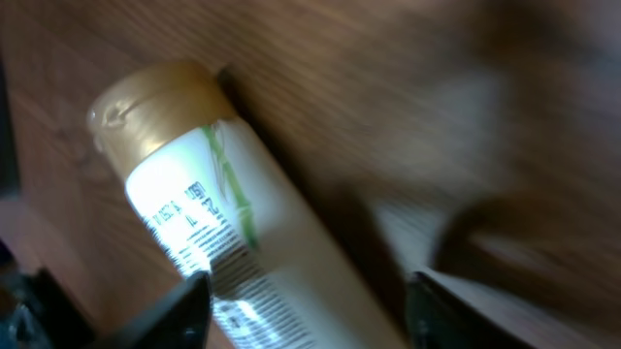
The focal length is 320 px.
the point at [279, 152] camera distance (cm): 12.8
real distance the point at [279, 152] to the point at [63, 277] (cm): 32.4
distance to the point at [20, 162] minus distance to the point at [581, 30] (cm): 23.1
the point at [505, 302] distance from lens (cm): 9.6
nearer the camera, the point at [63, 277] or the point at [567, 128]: point at [567, 128]
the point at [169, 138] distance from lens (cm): 9.7
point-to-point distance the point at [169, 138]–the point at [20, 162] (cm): 31.4
